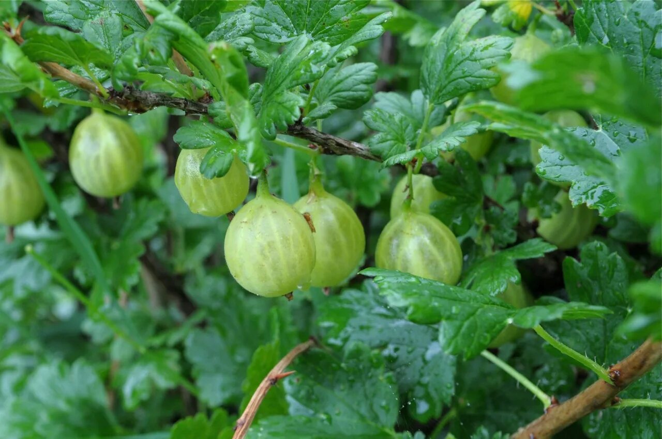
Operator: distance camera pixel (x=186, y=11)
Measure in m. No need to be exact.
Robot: 0.18 metres
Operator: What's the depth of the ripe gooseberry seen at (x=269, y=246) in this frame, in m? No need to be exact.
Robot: 0.18 metres
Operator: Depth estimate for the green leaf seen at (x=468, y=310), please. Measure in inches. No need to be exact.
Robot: 7 inches
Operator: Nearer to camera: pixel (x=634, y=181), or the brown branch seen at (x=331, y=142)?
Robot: pixel (x=634, y=181)
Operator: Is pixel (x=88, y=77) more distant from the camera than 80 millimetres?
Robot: yes
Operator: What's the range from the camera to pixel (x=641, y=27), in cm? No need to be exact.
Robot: 18 centimetres
